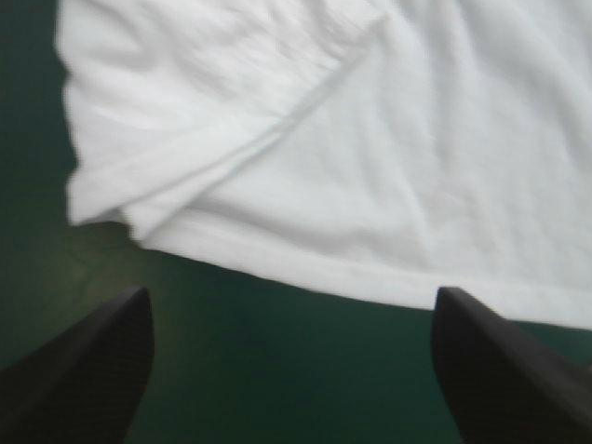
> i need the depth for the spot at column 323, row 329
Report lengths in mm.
Approximately 248 mm.
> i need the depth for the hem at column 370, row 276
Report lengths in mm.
Approximately 243 mm.
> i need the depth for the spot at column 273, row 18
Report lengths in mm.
Approximately 213 mm.
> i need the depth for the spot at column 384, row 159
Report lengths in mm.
Approximately 235 mm.
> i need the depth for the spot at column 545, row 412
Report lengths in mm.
Approximately 73 mm.
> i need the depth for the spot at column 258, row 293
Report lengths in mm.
Approximately 240 mm.
